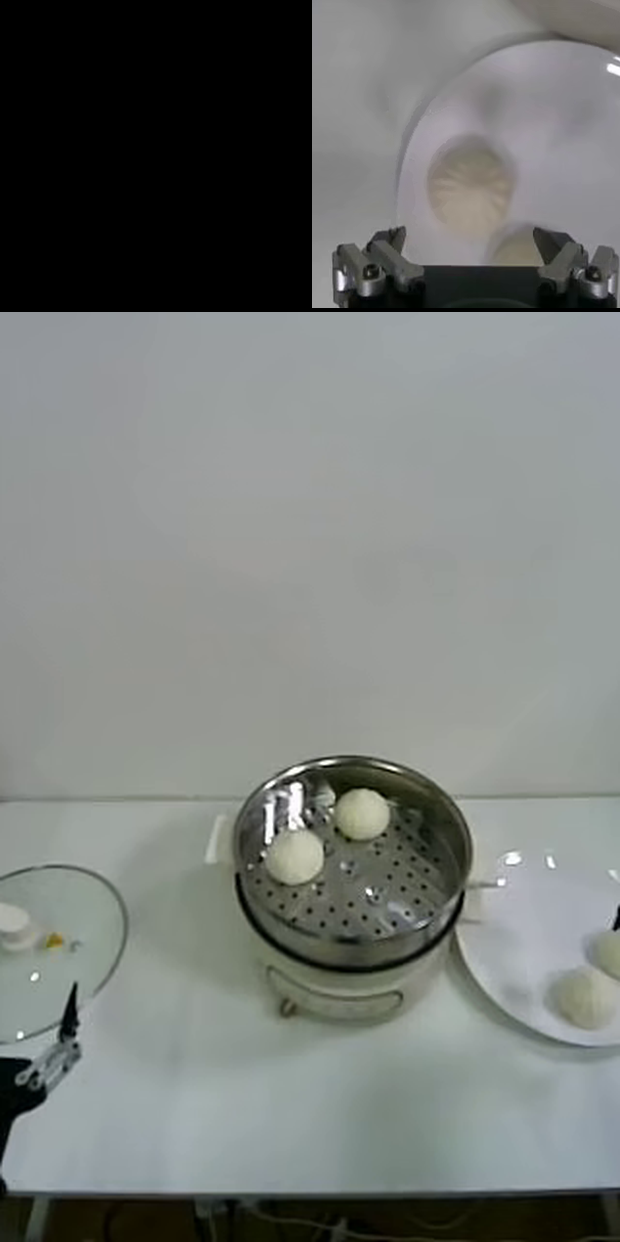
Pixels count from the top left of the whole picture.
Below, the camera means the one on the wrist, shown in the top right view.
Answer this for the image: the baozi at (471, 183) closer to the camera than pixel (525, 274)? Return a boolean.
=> false
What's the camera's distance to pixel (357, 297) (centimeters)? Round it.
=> 14 centimeters
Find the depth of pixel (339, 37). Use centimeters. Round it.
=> 35 centimeters
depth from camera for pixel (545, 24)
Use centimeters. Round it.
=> 37 centimeters
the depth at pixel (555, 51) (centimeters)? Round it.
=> 35 centimeters
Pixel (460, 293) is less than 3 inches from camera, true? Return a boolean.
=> false
